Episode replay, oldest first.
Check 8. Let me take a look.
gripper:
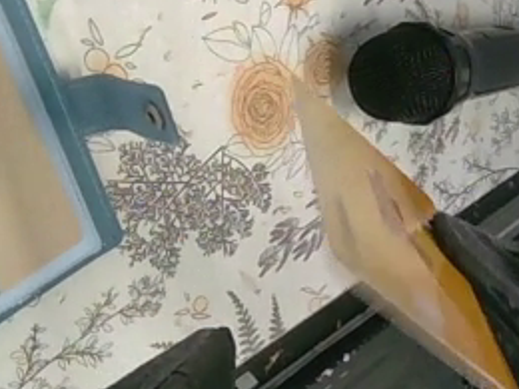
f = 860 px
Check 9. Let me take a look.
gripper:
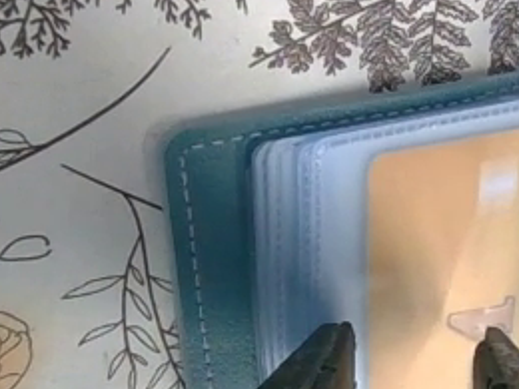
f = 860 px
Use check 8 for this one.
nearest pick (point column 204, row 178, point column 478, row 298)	Point column 478, row 298.
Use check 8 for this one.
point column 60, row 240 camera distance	31.4cm.
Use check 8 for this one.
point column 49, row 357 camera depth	32.8cm.
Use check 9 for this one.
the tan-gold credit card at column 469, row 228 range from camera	15.3cm.
